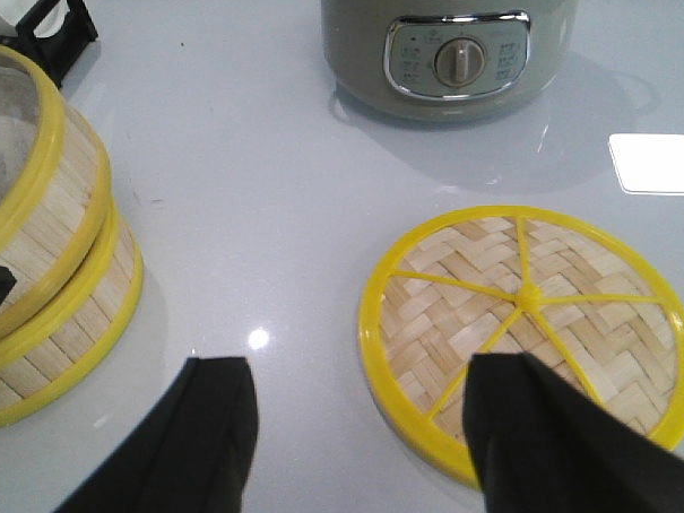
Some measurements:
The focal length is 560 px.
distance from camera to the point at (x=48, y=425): 37 cm.
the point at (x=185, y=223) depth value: 48 cm.
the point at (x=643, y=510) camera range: 6 cm.
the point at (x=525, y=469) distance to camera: 8 cm.
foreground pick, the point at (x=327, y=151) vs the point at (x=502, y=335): The point at (x=502, y=335).
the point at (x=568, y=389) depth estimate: 9 cm.
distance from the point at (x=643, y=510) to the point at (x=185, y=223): 45 cm.
